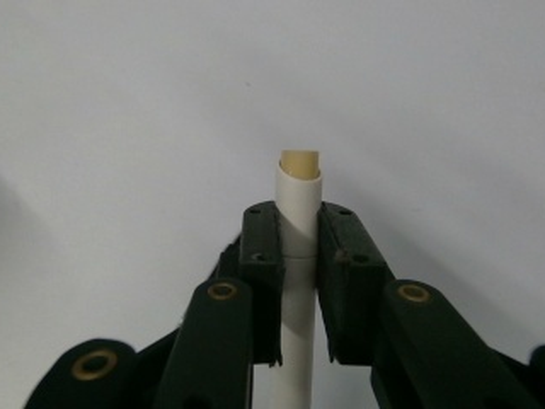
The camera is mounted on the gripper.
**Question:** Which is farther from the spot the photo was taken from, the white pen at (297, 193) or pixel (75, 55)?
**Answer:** pixel (75, 55)

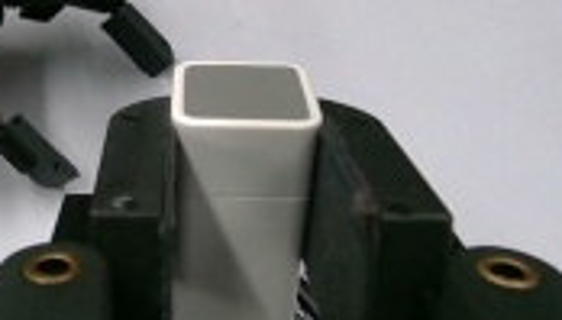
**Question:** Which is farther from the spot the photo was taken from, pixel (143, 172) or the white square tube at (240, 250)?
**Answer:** the white square tube at (240, 250)

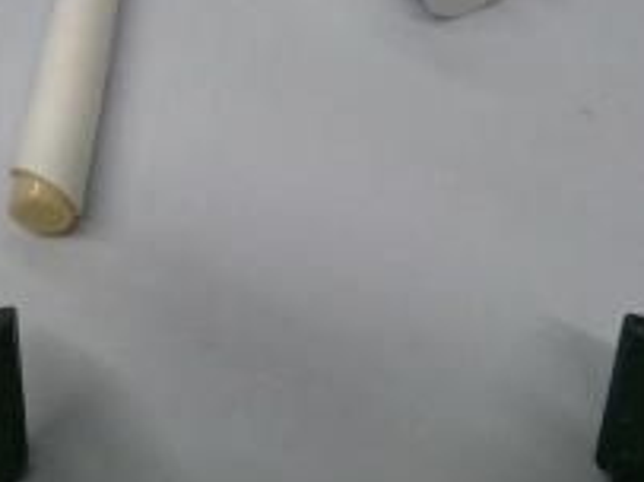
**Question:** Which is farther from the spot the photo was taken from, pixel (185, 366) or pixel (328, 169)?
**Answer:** pixel (328, 169)

